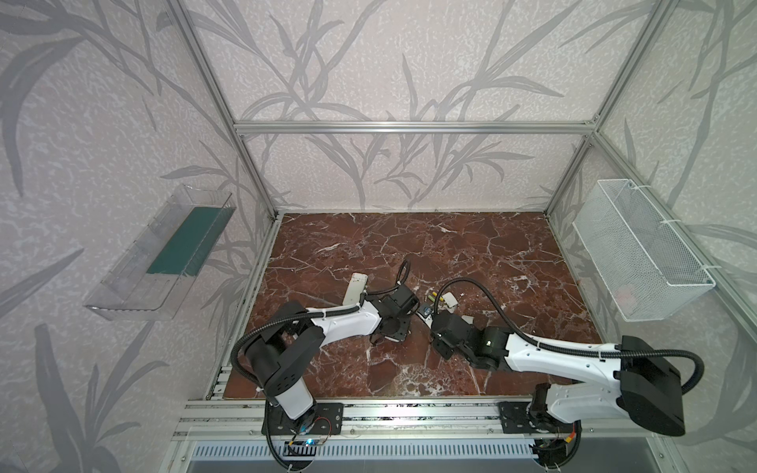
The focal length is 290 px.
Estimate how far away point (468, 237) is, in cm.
116.9
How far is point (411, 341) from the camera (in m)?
0.90
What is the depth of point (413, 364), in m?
0.85
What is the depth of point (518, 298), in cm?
99.1
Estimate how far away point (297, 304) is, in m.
0.50
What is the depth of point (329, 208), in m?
1.28
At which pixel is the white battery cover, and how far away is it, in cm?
(449, 298), 98.5 cm
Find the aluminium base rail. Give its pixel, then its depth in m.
(199, 419), 0.769 m
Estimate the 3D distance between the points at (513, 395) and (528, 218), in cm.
71.9
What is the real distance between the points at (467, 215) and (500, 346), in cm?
75.0
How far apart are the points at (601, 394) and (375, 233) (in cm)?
85.5
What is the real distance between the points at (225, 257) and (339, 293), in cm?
40.0
